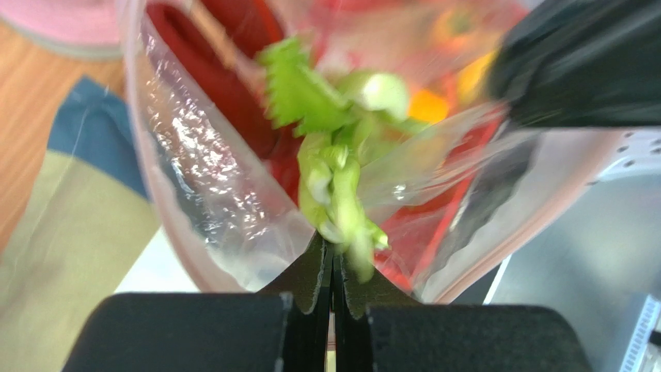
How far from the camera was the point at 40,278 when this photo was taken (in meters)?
0.27

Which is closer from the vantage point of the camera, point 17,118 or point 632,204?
point 17,118

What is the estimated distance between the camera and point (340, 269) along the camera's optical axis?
92mm

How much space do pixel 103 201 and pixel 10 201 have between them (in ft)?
0.59

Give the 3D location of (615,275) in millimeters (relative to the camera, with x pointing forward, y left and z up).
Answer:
(637, -540, -166)

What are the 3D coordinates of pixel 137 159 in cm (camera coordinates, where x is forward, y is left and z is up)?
(31.9, 19.0, 2.8)

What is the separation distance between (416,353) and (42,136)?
1.609ft

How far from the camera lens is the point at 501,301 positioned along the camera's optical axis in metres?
0.56

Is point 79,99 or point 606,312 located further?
point 606,312

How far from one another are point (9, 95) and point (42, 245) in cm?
20.9

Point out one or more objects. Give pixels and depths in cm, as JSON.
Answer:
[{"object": "pale green celery", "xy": [333, 170], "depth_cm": 10.9}]

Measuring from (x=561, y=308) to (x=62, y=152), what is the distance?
0.76 metres

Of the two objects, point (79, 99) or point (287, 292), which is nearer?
point (287, 292)

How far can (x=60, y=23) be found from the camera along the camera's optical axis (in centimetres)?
34.7

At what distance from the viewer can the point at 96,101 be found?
31.5cm

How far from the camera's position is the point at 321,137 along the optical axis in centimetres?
12.0

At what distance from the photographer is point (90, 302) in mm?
262

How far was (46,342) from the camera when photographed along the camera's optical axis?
252mm
